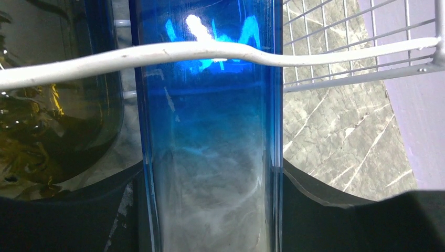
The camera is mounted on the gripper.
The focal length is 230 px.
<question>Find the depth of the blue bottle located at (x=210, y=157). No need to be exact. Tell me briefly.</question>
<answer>Roughly 0.09 meters from the viewpoint.</answer>
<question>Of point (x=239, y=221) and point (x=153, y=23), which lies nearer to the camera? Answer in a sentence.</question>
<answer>The closer one is point (x=153, y=23).</answer>
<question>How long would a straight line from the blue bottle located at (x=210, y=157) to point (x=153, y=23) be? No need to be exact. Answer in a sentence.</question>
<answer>That's roughly 0.05 meters.</answer>
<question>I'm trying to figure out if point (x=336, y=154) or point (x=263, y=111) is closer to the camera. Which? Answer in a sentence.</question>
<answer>I'd say point (x=263, y=111).</answer>
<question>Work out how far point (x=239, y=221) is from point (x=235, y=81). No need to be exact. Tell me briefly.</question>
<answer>Roughly 0.06 meters in a straight line.</answer>
